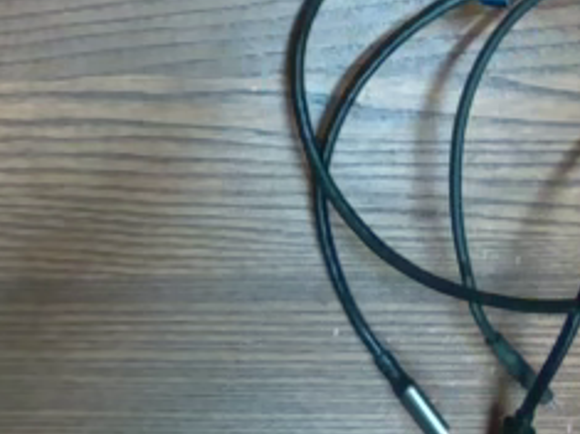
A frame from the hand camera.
Question: Tell me how far into the scene the spot at pixel 201,309 sits, measured from the camera.
Answer: 0.298m

Question: Range to the spot at pixel 487,321?
Answer: 0.307m

Question: What's the camera depth reading for the spot at pixel 349,393?
Answer: 0.305m

Question: What depth would a depth sensor at the camera report for the spot at pixel 220,427?
Answer: 0.302m

Question: So how far away from us is the spot at pixel 410,284 in this picture?
Answer: 0.304m

Question: What distance separates the spot at pixel 270,321 from the camera?
Answer: 0.301m

Question: The spot at pixel 546,28 is how far from the camera?
Answer: 0.301m

